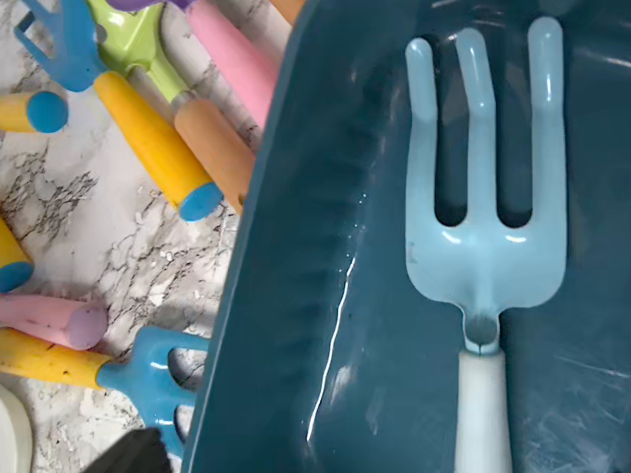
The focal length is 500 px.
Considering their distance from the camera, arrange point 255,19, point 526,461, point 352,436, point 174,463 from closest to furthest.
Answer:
point 526,461 < point 352,436 < point 255,19 < point 174,463

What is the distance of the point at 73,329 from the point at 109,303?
0.93 inches

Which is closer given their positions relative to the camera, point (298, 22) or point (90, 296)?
point (298, 22)

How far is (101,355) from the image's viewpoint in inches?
13.86

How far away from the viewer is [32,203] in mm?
398

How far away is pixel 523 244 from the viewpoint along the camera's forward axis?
0.185 metres

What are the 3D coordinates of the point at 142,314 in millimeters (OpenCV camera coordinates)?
(-103, 42, 336)

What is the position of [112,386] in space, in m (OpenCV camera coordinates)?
(-0.116, 0.081, 0.332)

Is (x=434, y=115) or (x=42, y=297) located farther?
(x=42, y=297)

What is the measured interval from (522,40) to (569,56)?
0.065 feet

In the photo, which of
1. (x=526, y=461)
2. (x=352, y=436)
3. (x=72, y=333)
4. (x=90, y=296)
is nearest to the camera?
(x=526, y=461)

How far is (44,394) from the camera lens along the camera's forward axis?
399 millimetres

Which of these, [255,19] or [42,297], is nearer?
[255,19]

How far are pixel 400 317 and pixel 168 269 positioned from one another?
0.157 metres

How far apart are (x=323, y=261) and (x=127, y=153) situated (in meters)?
0.172

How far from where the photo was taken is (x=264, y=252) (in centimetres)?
20.0

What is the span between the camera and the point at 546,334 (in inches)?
7.58

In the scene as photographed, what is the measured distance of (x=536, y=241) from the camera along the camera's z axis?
18.3cm

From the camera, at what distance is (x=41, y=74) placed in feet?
1.259

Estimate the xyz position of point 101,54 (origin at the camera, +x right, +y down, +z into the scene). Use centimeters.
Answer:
(-13.0, -10.8, 32.7)

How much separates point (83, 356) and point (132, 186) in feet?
0.337

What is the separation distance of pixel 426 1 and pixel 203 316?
0.677 ft

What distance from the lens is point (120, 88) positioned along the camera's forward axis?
0.307 metres
